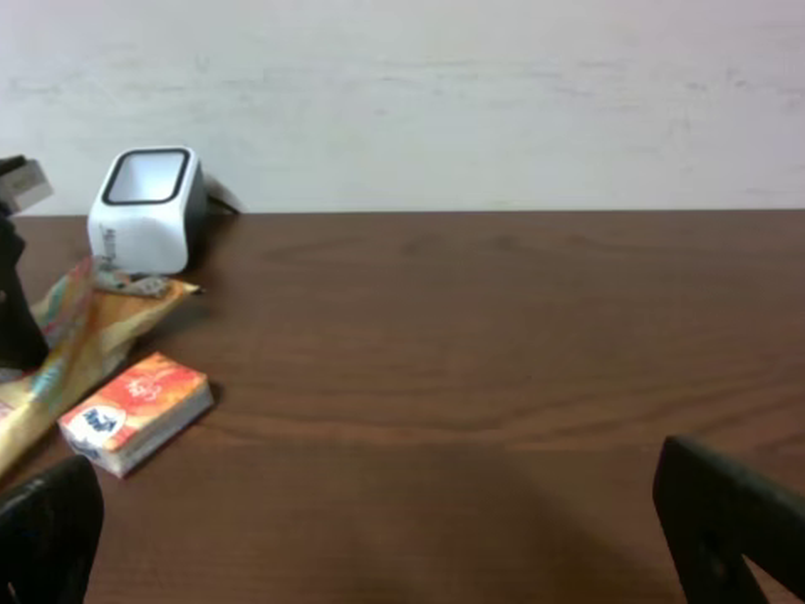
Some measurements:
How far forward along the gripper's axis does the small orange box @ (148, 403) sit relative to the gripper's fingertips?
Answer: Looks like 187 mm.
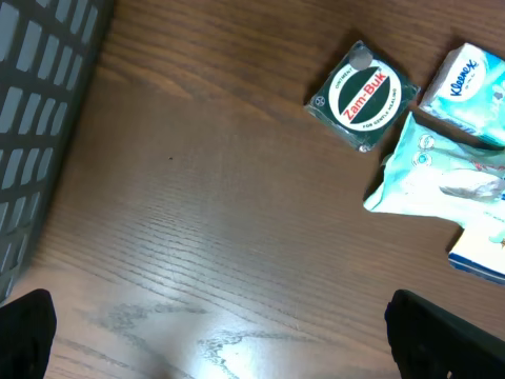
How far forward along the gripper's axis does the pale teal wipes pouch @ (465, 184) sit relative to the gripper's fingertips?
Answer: Looks like 162 mm.
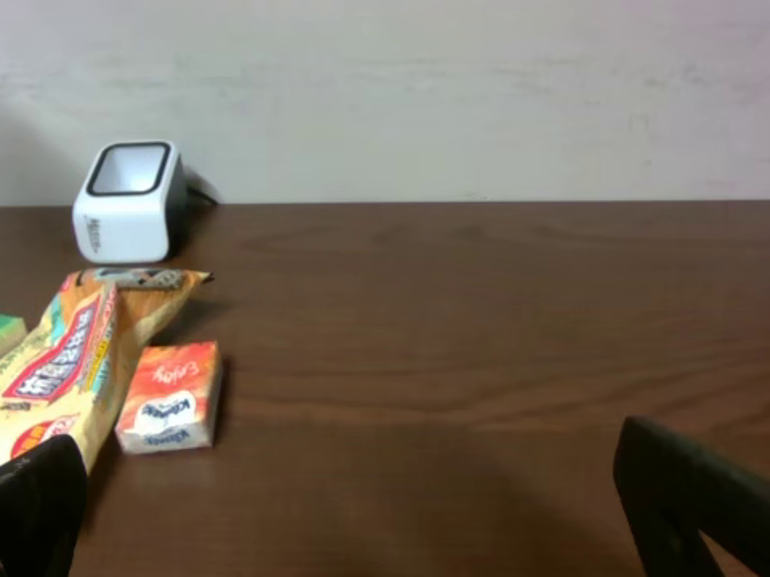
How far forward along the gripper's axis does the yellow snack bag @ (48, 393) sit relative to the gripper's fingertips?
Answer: Looks like 175 mm.
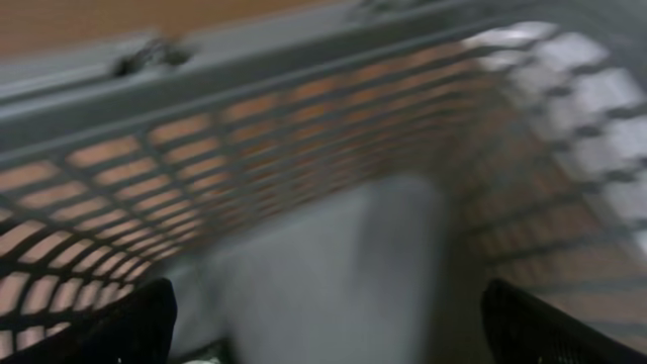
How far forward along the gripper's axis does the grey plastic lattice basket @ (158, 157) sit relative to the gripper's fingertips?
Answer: Looks like 93 mm.
